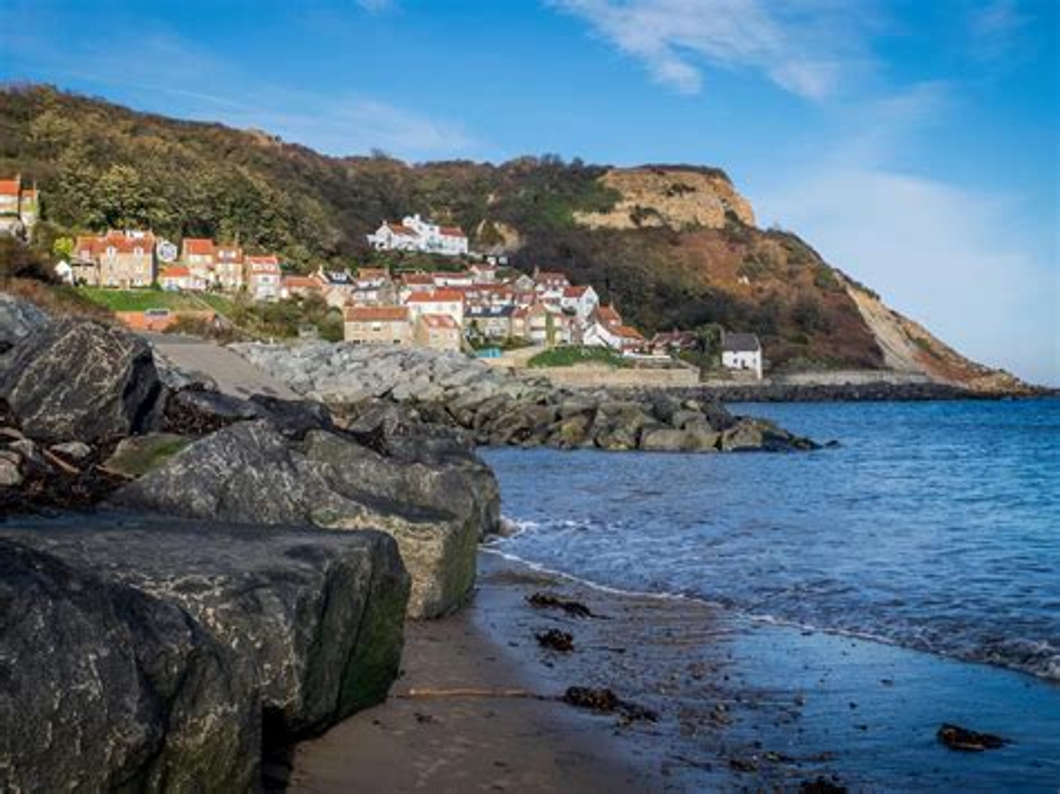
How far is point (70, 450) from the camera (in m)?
9.359
